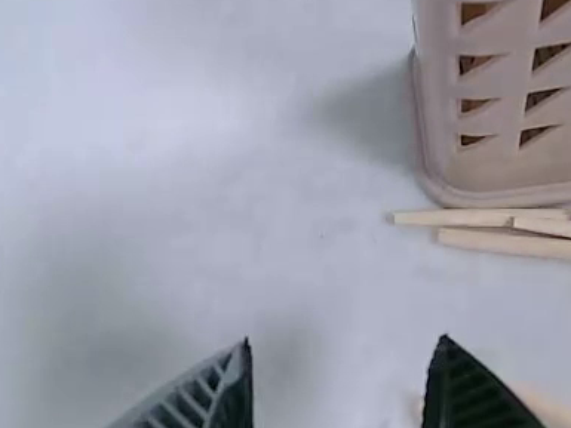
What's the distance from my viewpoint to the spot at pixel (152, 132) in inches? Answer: approximately 9.6 in
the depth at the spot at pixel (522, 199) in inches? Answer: approximately 7.6 in
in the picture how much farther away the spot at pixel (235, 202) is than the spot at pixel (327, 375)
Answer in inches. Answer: approximately 1.3 in
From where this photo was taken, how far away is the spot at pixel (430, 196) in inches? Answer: approximately 8.1 in
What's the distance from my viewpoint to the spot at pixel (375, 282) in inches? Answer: approximately 7.7 in
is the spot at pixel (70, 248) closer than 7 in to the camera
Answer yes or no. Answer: no
